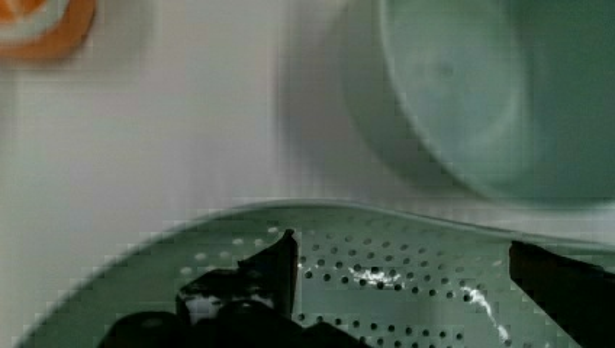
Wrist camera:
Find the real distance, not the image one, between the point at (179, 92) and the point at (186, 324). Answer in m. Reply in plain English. Going straight from the point at (179, 92) to the point at (186, 324) covers 0.159 meters.
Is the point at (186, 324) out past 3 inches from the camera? yes
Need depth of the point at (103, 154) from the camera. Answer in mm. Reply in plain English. The z-distance from the camera to the point at (103, 154) is 226 millimeters.
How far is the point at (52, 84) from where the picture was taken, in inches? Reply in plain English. The point at (52, 84) appears at a camera distance of 8.9 inches.
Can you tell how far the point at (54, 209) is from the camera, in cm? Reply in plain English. The camera is separated from the point at (54, 209) by 22.4 centimeters.
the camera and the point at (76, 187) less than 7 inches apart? no
